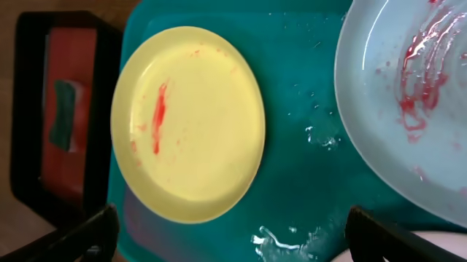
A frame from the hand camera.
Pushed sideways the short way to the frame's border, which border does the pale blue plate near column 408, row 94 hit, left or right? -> right
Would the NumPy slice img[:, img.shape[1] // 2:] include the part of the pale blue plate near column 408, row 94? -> yes
